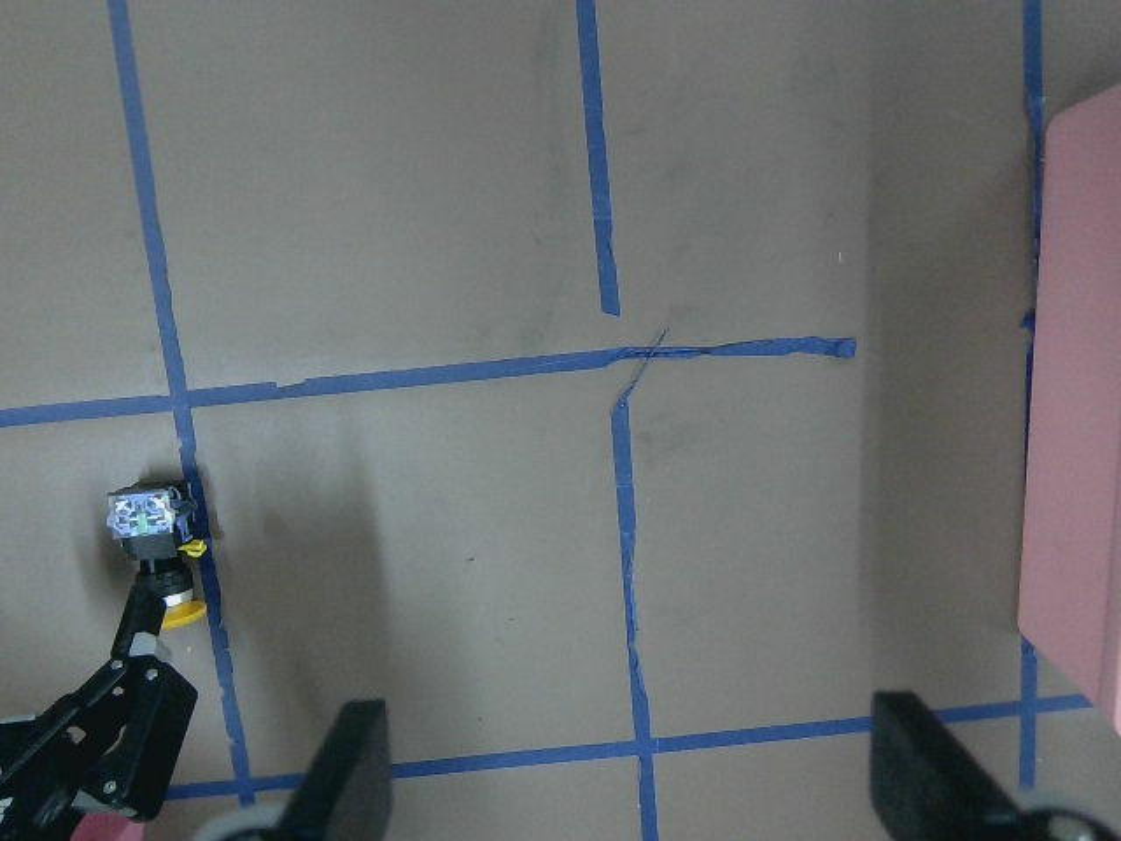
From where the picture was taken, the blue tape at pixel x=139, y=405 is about 450 mm away.
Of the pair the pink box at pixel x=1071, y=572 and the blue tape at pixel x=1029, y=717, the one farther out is the blue tape.
